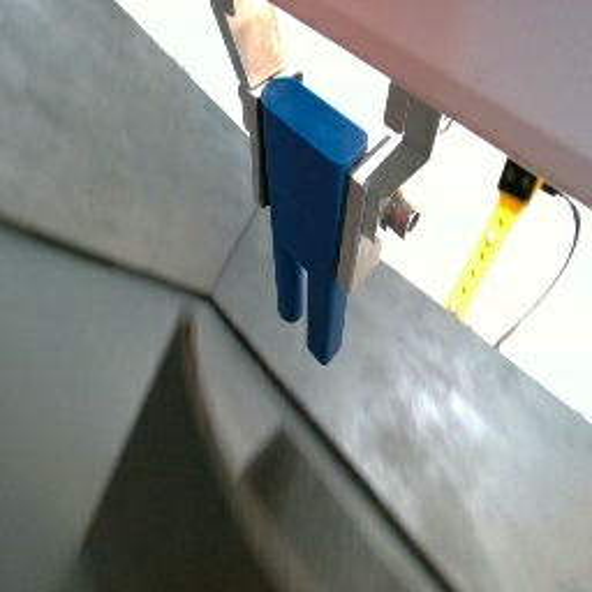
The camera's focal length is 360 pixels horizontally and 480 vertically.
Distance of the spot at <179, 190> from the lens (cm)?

around 40.0 centimetres

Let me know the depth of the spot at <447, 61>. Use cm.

around 6.9 centimetres

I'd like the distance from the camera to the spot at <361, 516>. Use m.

around 0.276 metres

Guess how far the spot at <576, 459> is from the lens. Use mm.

around 316 millimetres

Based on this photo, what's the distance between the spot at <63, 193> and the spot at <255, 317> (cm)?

around 20.1 centimetres

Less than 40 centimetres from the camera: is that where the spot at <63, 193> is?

yep

